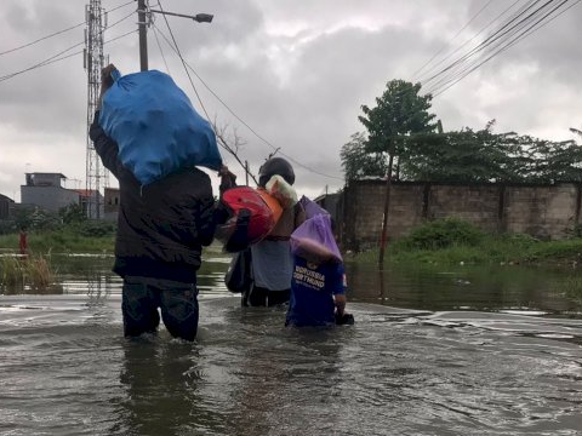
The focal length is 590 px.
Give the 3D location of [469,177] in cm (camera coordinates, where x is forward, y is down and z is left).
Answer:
(3092, -212, -934)

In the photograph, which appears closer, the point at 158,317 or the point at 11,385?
the point at 11,385

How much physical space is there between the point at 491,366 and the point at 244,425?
82.9 inches

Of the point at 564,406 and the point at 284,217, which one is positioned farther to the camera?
the point at 284,217

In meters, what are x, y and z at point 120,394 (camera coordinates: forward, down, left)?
(3.13, 0.94, 0.91)

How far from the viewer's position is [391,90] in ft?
117

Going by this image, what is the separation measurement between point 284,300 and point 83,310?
7.33 feet

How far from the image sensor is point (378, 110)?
35514 millimetres

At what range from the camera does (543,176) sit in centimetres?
3290

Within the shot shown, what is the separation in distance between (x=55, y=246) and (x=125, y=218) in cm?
2456

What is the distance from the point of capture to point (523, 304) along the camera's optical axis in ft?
27.2

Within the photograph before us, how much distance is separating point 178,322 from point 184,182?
97cm

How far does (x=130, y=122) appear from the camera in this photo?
3747mm

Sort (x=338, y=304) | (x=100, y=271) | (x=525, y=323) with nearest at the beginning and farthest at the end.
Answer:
(x=338, y=304), (x=525, y=323), (x=100, y=271)

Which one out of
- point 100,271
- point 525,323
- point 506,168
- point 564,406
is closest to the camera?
point 564,406

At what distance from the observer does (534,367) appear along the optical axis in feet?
13.4

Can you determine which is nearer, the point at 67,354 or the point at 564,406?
the point at 564,406

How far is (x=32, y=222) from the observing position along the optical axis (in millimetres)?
34749

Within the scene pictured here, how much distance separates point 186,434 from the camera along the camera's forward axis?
257 centimetres

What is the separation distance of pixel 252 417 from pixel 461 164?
30221 mm

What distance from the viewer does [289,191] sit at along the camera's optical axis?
500 cm

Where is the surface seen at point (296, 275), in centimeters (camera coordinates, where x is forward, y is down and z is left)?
(485, 47, -4)

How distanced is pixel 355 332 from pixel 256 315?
1142mm
